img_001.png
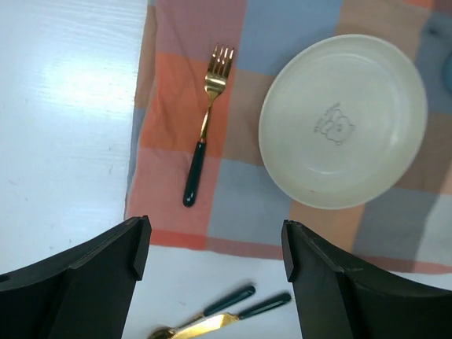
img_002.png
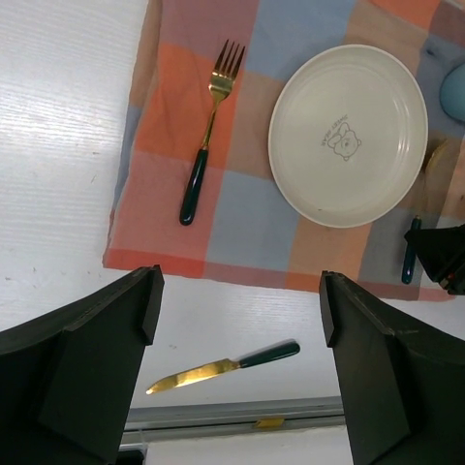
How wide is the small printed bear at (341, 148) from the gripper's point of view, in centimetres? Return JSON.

{"estimate_cm": 3.2}

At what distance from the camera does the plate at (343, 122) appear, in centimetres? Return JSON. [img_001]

{"estimate_cm": 37.2}

